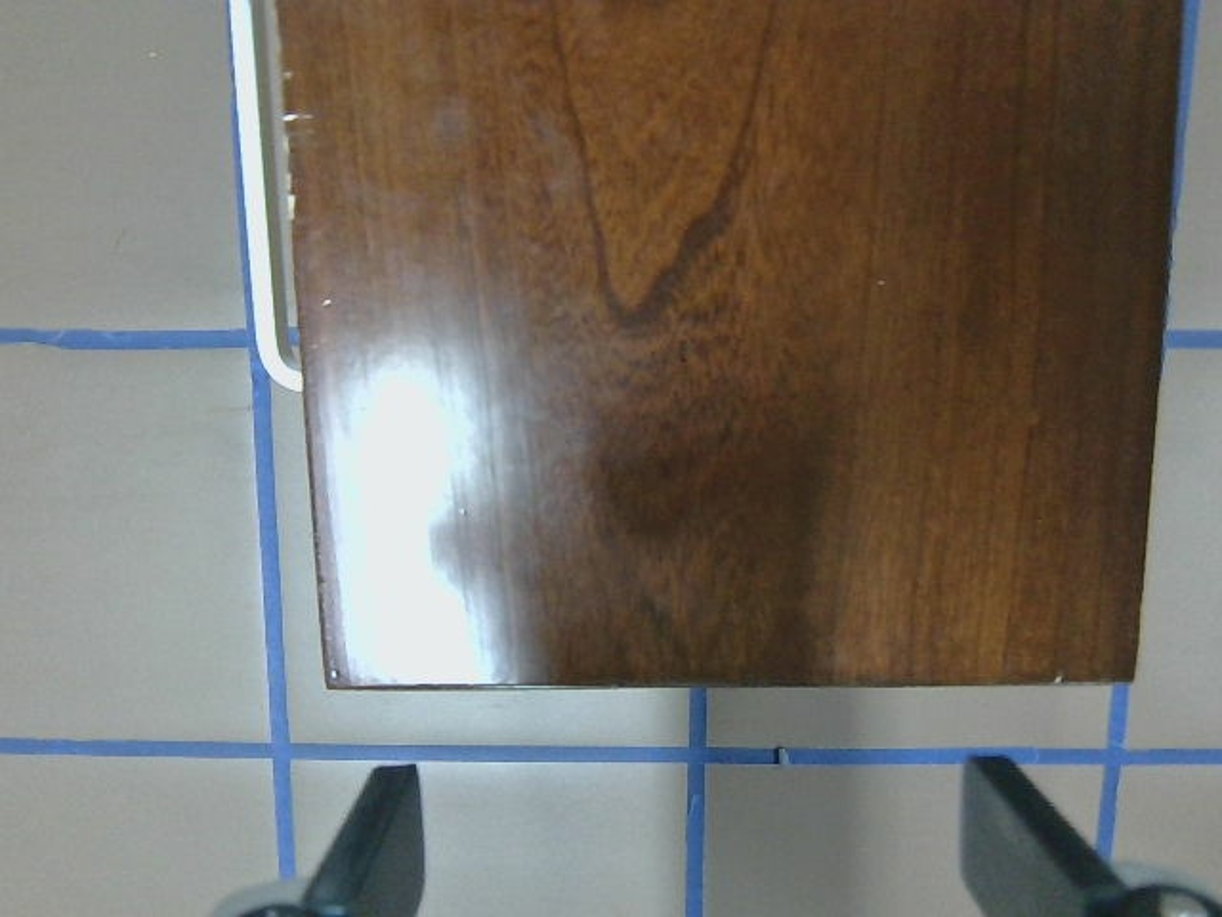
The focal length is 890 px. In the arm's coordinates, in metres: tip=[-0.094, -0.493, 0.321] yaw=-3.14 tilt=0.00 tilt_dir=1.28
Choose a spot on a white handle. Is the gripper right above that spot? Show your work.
White handle: pixel (256, 161)
Going straight down, the gripper lands at: (659, 600)
Gap right in the picture ≈ -0.139 m
Gap up in the picture ≈ 0.148 m
Picture right, in the arm's axes = (cos(yaw), sin(yaw)) = (cos(-3.14), sin(-3.14)) = (-1.000, -0.002)
Picture up, in the arm's axes = (-sin(yaw), cos(yaw)) = (0.002, -1.000)
Move = gap right × picture right + gap up × picture up = -0.139 × (-1.000, -0.002) + 0.148 × (0.002, -1.000) = (0.139, -0.148) m
Goal = tip + move = (-0.094, -0.493) + (0.139, -0.148) = (0.045, -0.641) m
Distance to move = √(0.139² + (-0.148)²) = 0.203 m
Lined up (within 0.02 m)? 0.203 ≥ 0.02, so no
